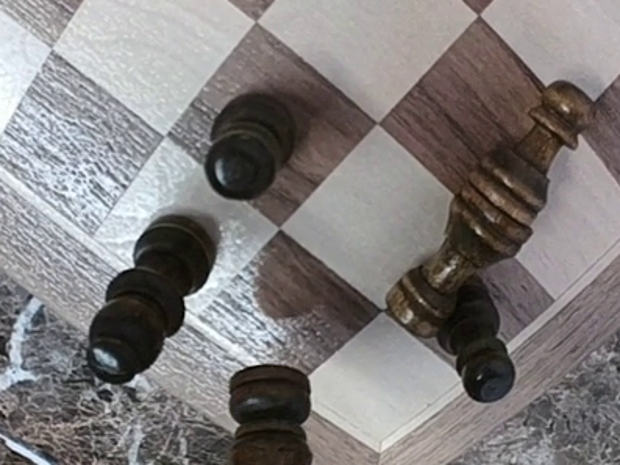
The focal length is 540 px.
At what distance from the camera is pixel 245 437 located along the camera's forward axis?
89 millimetres

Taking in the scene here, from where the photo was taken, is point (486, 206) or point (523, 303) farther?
point (523, 303)

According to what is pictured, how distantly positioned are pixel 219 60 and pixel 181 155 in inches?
0.82

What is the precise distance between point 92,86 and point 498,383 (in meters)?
0.10

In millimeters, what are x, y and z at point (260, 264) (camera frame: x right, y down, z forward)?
(-11, 7, 116)

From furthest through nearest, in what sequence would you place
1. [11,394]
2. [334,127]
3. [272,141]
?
[11,394] → [334,127] → [272,141]

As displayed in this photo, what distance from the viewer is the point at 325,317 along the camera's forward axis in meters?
0.12

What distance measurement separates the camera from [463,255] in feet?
0.33

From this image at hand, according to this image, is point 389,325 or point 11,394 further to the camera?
point 11,394

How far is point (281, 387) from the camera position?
96mm

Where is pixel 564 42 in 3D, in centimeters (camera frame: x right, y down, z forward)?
(5.2, -3.8, 9.5)

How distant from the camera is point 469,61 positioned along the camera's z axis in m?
0.10

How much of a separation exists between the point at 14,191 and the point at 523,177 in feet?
0.35

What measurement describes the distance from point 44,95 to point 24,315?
0.272 feet

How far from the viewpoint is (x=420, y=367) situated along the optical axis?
0.13 meters

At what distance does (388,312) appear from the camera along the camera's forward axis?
4.75 inches

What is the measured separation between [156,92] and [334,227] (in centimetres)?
4.6

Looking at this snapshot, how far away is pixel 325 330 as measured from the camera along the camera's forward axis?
0.402ft

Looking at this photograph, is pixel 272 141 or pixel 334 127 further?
pixel 334 127

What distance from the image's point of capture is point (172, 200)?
11.0 cm

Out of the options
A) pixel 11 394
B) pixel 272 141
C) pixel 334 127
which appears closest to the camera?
pixel 272 141

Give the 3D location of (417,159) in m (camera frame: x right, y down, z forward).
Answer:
(0.022, -0.015, 0.106)

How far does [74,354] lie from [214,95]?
103mm
